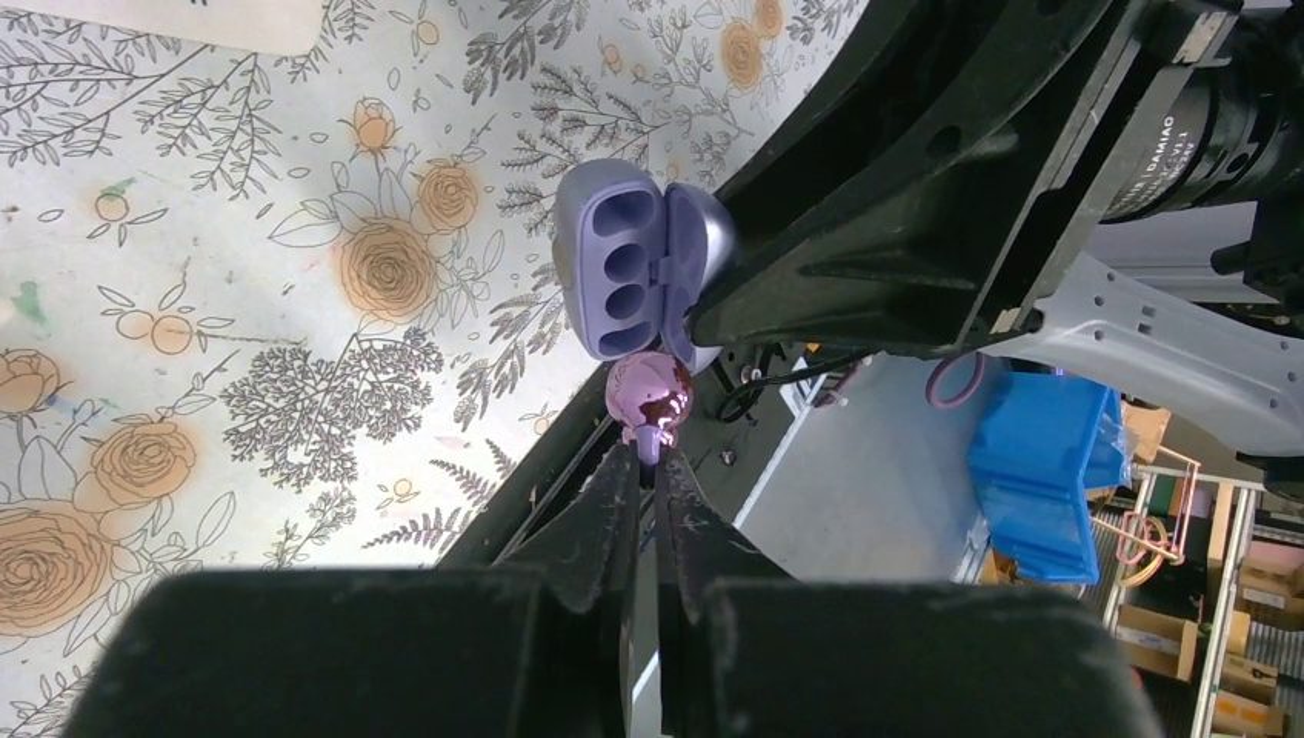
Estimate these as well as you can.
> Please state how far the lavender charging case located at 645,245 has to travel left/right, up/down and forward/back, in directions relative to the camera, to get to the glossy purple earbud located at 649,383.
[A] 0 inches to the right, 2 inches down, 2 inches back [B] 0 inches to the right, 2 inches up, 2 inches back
[A] 0 inches to the right, 2 inches down, 2 inches back
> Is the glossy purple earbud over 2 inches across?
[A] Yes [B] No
[B] No
